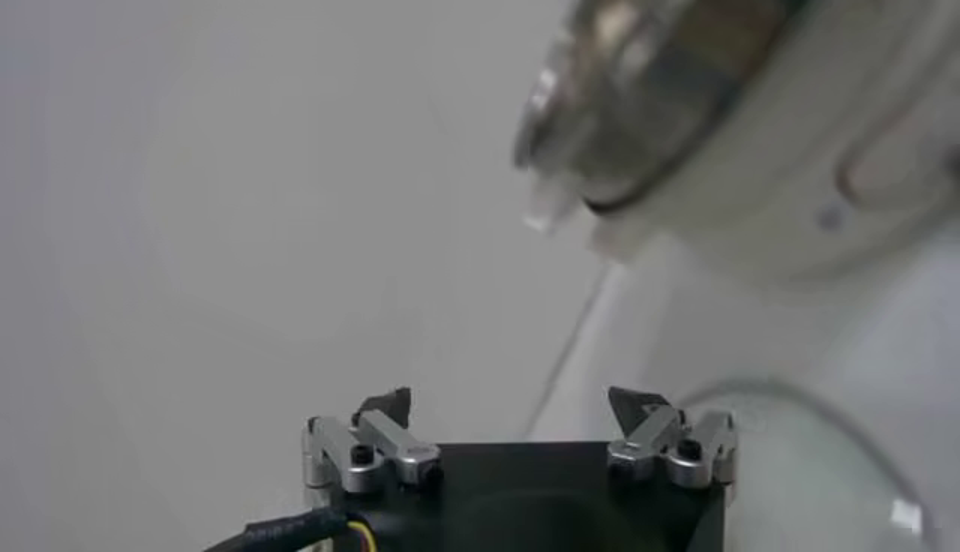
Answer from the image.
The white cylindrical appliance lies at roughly 0.26 m from the camera.
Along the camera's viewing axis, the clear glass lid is 0.30 m out.
